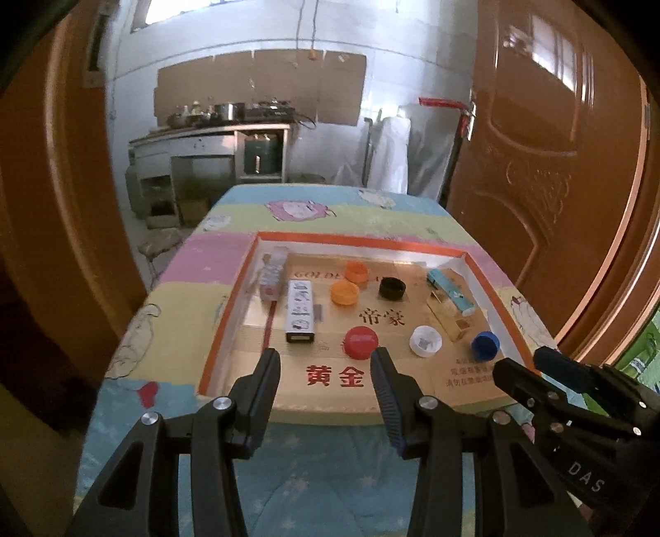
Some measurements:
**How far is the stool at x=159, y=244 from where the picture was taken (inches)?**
~39.7 in

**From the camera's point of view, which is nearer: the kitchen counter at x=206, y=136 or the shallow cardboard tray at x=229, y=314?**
the shallow cardboard tray

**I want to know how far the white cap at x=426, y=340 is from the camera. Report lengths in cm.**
~22.5 cm

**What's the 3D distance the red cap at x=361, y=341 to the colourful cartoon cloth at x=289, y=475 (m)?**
~0.126 m

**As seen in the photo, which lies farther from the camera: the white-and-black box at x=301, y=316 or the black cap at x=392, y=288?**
the black cap

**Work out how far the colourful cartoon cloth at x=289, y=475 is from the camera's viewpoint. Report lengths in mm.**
~136 mm

